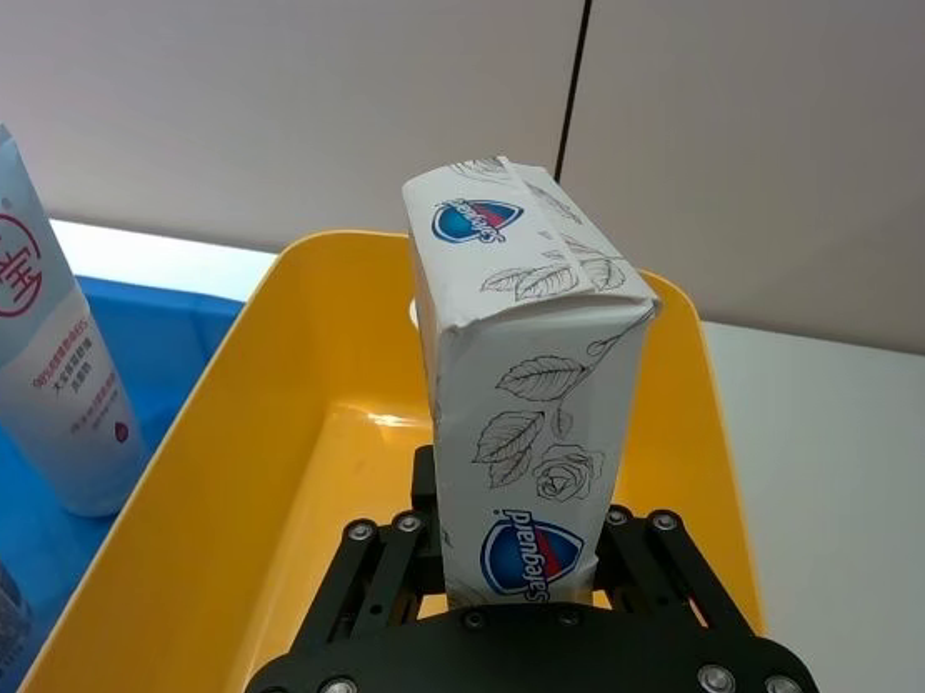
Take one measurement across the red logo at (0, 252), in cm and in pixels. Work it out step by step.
Physical span ~ 3.5 cm
Endpoints: (0, 214), (0, 315)
Span in the image = 315 - 214 = 101 px
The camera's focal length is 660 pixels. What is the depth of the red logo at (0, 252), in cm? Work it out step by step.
Depth = focal length * physical span / span in the image = 660 * 3.5 / 101 = 22.9 cm
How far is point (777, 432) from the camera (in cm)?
41.0
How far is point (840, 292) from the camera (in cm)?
44.7
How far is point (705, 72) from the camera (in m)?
0.352
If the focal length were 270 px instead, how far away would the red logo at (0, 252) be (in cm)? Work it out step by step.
Depth = focal length * physical span / span in the image = 270 * 3.5 / 101 = 9.4 cm
